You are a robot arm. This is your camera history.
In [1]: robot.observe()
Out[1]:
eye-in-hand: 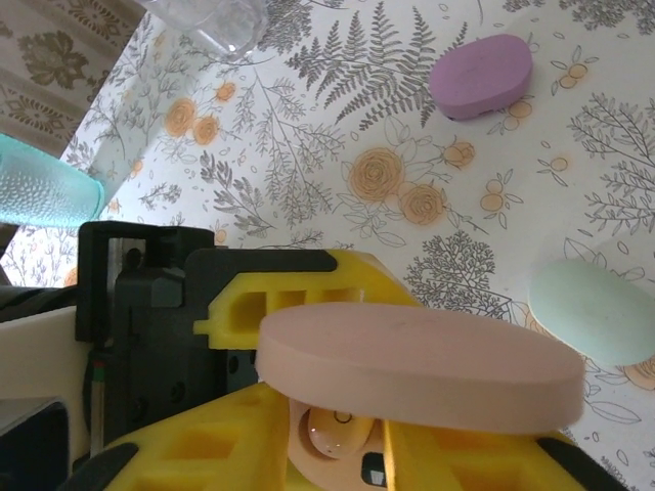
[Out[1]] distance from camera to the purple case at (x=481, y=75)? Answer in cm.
23.6
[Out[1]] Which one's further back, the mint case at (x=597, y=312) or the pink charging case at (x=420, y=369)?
mint case
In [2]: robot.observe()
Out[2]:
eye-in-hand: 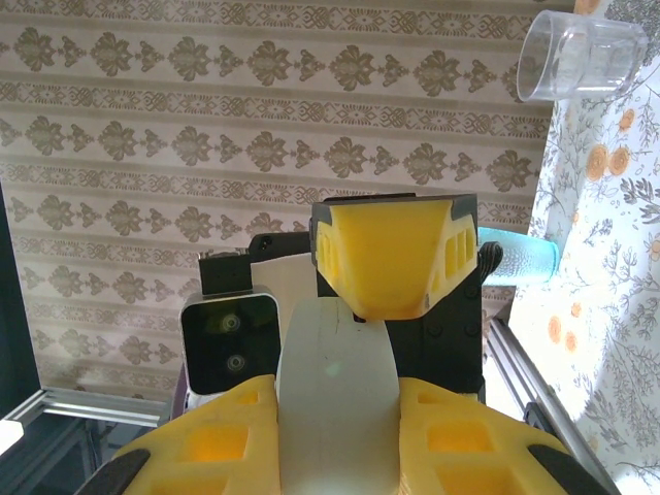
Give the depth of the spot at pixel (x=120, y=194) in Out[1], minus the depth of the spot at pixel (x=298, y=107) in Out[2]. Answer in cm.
-26.9
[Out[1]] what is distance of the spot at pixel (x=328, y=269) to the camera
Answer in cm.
10.1
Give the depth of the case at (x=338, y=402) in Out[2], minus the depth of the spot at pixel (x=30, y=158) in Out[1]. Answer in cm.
-26.5
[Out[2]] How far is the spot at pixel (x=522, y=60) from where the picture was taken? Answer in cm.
43.8
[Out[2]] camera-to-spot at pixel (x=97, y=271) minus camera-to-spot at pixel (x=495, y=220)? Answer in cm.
11.4
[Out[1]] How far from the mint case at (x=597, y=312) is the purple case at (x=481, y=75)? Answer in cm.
14.6
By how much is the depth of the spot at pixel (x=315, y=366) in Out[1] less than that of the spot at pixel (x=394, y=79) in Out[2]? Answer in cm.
58.1
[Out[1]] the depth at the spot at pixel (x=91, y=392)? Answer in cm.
10.9
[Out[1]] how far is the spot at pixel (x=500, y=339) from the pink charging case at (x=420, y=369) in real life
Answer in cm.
2.3
